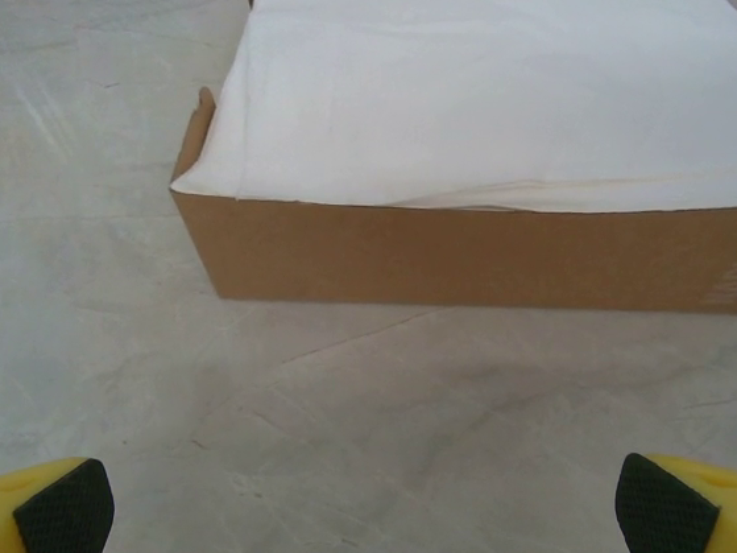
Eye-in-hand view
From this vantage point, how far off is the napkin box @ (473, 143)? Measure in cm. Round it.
16
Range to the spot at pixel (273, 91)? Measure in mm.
183
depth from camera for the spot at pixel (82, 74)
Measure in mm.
307
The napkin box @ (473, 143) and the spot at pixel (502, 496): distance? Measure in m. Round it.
0.11
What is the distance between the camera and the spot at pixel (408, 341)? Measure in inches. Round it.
8
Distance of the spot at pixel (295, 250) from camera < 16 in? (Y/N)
Y.
